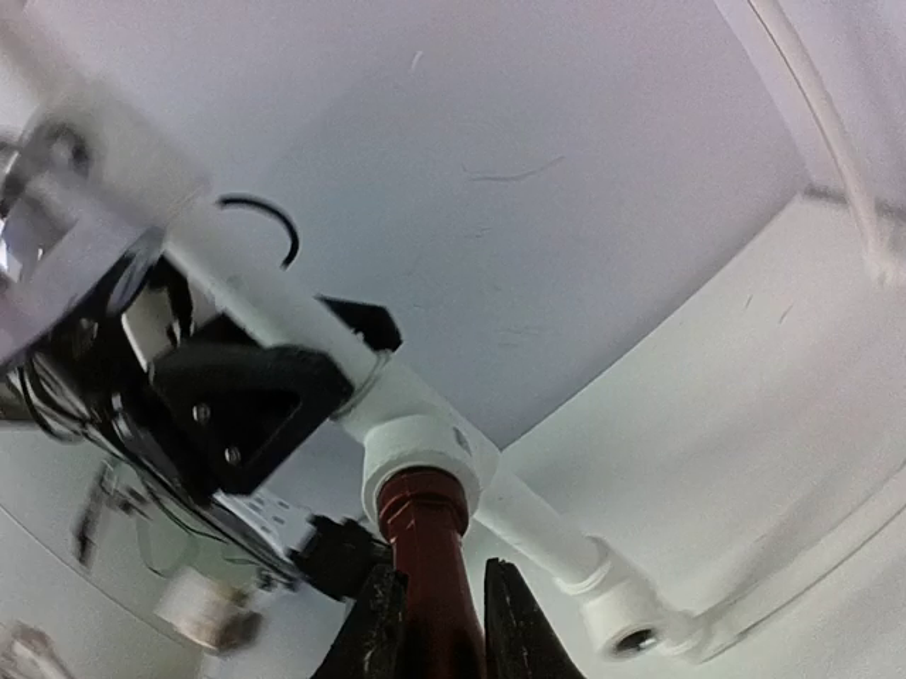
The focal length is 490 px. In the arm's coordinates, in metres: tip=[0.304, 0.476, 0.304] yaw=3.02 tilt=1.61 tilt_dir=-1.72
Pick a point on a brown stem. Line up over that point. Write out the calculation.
Brown stem: pixel (425, 545)
Where the gripper would land: (457, 587)
Error right in the picture ≈ -0.008 m
Error up in the picture ≈ 0.016 m
Picture right, in the arm's axes = (cos(yaw), sin(yaw)) = (cos(3.02), sin(3.02)) = (-0.993, 0.121)
Picture up, in the arm's axes = (-sin(yaw), cos(yaw)) = (-0.121, -0.993)
Move = error right × picture right + error up × picture up = -0.008 × (-0.993, 0.121) + 0.016 × (-0.121, -0.993) = (0.006, -0.017) m
Target = tip + move = (0.304, 0.476) + (0.006, -0.017) = (0.310, 0.459) m
Distance to move = √(0.006² + (-0.017)²) = 0.018 m
Already lined up (within 0.02 m)? 0.018 < 0.02, so yes
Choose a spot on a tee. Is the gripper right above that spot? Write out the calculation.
Tee: pixel (419, 456)
Where the gripper would land: (457, 587)
Error right in the picture ≈ -0.009 m
Error up in the picture ≈ 0.050 m
Picture right, in the arm's axes = (cos(yaw), sin(yaw)) = (cos(3.02), sin(3.02)) = (-0.993, 0.121)
Picture up, in the arm's axes = (-sin(yaw), cos(yaw)) = (-0.121, -0.993)
Move = error right × picture right + error up × picture up = -0.009 × (-0.993, 0.121) + 0.050 × (-0.121, -0.993) = (0.003, -0.051) m
Target = tip + move = (0.304, 0.476) + (0.003, -0.051) = (0.307, 0.425) m
Distance to move = √(0.003² + (-0.051)²) = 0.051 m
Lined up (within 0.02 m)? 0.051 ≥ 0.02, so no
